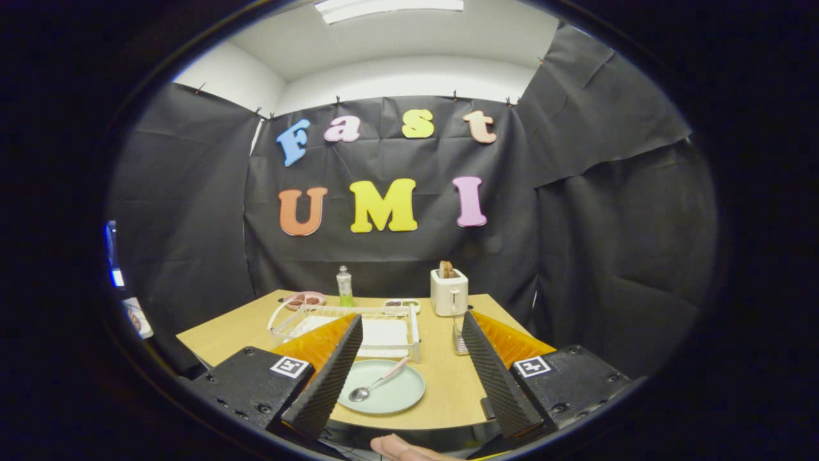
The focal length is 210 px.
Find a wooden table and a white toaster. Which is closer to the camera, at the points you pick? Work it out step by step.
Wooden table: pixel (448, 384), depth ≈ 32.8 cm
White toaster: pixel (448, 291), depth ≈ 72.8 cm
Depths: 32.8 < 72.8
Answer: wooden table
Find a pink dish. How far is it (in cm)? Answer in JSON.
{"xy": [304, 299], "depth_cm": 82.4}
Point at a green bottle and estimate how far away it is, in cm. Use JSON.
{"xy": [345, 287], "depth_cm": 80.3}
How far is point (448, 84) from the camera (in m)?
1.033
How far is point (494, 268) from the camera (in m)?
1.070
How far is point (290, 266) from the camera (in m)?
1.033
